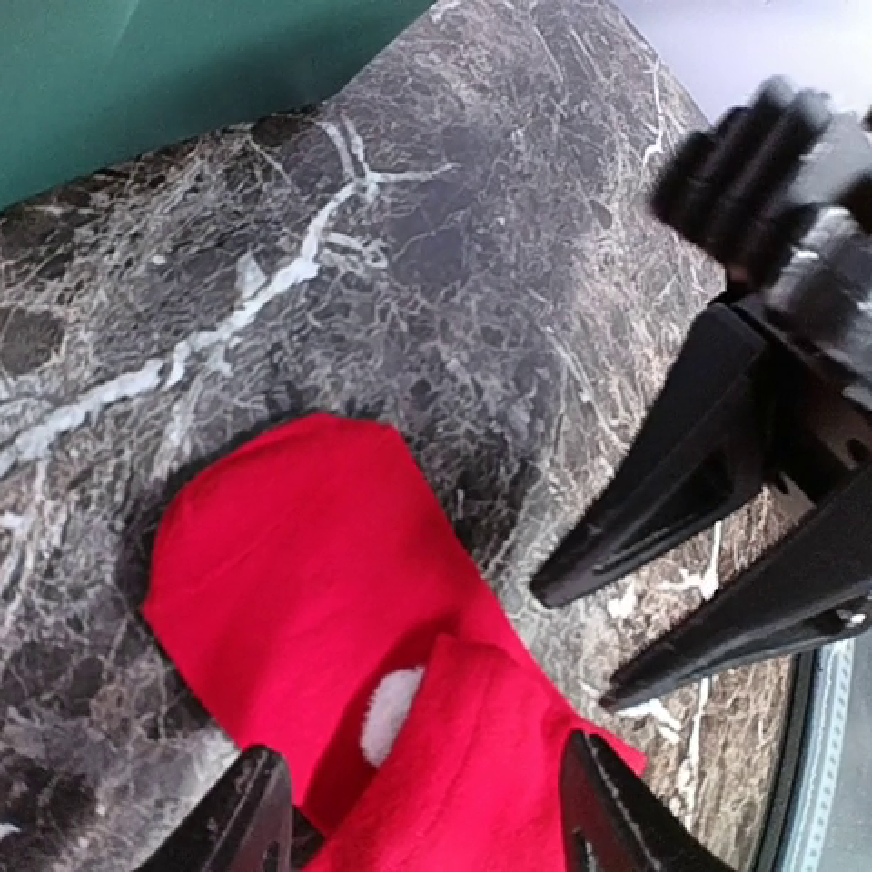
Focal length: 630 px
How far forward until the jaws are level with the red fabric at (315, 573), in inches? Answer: 2.0in
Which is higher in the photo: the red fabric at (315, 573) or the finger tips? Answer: The red fabric at (315, 573)
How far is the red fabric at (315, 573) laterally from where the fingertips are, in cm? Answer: Left by 2.4cm
